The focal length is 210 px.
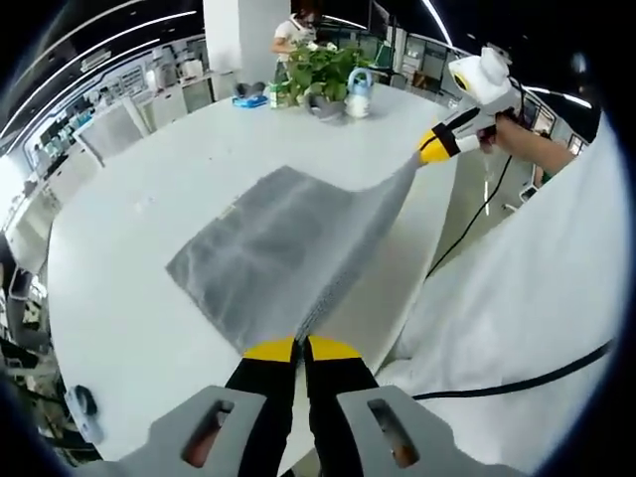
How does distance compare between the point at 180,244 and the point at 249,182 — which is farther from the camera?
the point at 249,182

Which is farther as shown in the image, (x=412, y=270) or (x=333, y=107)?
(x=333, y=107)

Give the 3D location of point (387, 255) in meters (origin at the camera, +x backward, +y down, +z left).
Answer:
(-0.339, 0.024, -0.130)

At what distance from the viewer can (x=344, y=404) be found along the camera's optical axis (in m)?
0.049

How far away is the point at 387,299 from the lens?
0.293 meters

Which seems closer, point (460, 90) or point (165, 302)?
point (165, 302)

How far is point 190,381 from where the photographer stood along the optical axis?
207 millimetres

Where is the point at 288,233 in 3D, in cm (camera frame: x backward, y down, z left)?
(-35.7, -1.4, 3.6)

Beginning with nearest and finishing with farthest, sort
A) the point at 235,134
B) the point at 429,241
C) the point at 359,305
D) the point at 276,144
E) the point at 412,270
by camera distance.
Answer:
the point at 359,305 → the point at 412,270 → the point at 429,241 → the point at 276,144 → the point at 235,134

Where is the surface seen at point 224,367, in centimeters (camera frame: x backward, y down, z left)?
(-22.7, 16.7, 11.4)

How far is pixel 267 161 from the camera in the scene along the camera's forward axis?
0.497 m

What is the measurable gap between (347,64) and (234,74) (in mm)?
3025

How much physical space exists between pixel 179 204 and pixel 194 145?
306 mm

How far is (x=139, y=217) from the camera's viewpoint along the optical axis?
1.255ft

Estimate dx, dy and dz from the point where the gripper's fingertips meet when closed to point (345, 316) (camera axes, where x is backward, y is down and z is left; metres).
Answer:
(-0.153, 0.054, -0.052)

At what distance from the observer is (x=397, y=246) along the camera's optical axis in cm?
35.1

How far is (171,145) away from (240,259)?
0.619 m

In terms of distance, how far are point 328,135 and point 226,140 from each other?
0.325 metres

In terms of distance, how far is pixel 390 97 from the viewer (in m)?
1.029

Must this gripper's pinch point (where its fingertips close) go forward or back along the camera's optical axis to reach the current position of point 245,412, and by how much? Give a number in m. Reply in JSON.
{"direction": "back", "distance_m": 0.080}

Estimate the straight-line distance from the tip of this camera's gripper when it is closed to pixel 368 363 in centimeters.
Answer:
17.7

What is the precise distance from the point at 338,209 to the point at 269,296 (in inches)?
8.16

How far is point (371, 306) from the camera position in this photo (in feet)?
0.939

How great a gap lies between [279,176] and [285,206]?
10.2 centimetres

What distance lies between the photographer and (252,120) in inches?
26.68

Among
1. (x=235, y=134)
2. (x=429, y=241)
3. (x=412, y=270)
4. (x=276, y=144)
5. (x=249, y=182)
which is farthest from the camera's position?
(x=235, y=134)

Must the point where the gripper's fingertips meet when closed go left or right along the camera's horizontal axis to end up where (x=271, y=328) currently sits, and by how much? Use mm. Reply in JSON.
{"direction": "left", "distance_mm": 49}
